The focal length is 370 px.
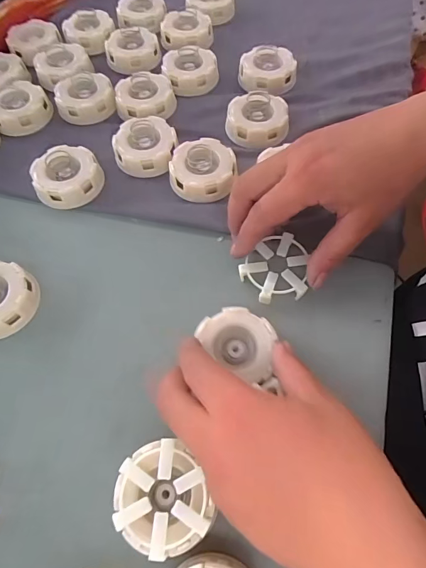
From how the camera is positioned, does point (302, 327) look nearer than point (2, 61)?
Yes

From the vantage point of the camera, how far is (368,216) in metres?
0.25

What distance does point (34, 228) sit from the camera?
0.33 metres

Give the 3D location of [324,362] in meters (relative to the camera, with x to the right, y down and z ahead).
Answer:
(0.086, 0.061, 0.285)

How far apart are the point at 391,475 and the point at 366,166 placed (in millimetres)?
175

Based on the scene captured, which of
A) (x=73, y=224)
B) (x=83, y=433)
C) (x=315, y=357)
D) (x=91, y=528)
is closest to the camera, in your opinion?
(x=91, y=528)

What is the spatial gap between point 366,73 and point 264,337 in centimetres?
34.2

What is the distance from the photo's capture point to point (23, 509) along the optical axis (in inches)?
9.36

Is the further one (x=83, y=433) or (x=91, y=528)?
(x=83, y=433)

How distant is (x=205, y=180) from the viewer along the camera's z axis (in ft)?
1.07

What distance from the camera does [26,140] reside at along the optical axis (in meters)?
0.38

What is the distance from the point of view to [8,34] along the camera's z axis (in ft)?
1.37

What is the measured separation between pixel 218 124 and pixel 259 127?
1.99 inches

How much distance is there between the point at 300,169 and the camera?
24.0 cm

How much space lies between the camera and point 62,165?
33.3 centimetres

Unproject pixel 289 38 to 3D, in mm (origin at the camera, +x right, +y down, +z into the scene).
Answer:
(90, -290, 435)

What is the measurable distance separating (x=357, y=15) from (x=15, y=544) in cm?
63.2

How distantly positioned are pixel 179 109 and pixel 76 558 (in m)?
0.39

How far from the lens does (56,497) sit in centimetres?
24.2

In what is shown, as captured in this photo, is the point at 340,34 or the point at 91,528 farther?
the point at 340,34

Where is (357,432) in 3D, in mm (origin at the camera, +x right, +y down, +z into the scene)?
(72, 74, 183)

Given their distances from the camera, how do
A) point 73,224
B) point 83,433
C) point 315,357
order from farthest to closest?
point 73,224, point 315,357, point 83,433

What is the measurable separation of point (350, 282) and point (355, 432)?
148mm
